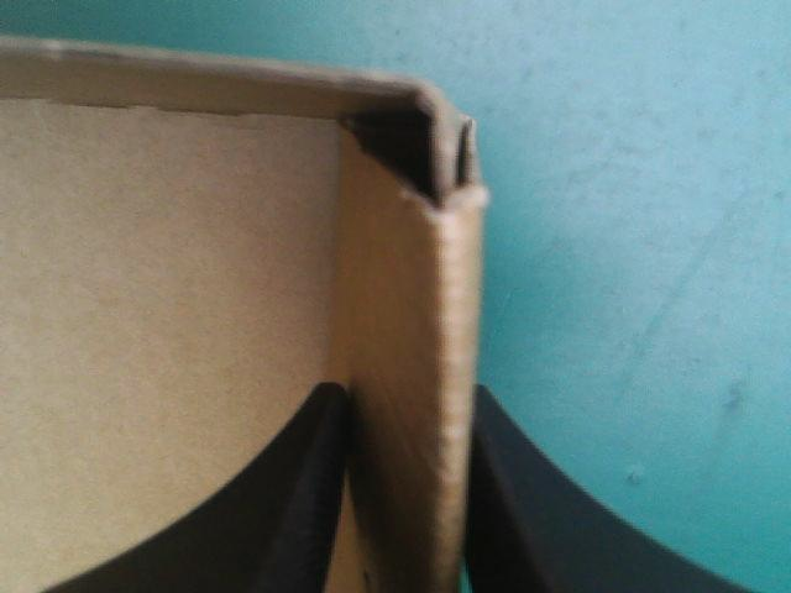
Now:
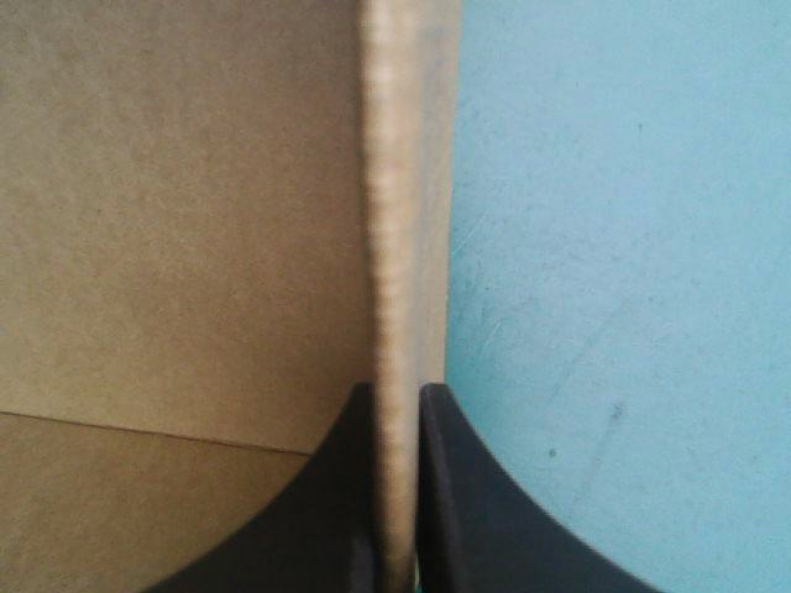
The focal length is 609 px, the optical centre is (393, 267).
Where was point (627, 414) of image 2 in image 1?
[746, 398]
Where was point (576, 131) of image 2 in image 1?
out of view
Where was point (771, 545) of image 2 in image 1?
out of view
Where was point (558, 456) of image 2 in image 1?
[636, 481]
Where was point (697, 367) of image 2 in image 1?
out of view
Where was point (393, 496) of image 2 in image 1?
moved
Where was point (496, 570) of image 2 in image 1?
on the gripper
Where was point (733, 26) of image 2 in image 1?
out of view
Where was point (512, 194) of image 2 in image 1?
[480, 55]
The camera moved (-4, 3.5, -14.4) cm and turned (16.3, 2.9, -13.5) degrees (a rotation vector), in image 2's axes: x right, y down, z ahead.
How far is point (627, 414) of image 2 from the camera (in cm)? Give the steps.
Match in image 1: (746, 398)
Lens distortion: small
Corrected for the turn = (746, 398) rotated by (-16.3, -2.9, 13.5) degrees = (683, 677)
Parallax in y = 677 - 414 = 263 px
Pixels from centre = 677 - 267 = 410 px
Depth = (focal length · move down - pixels from centre · move ahead) / parallax = (609 · 3.5 - 410 · (-14.4)) / 263 = (2131.5 - (-5904)) / 263 = 8035.5 / 263 = 30.6 cm
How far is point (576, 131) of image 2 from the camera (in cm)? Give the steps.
Match in image 1: out of view, so can't triangulate
Estimated depth ≈ 32.2 cm
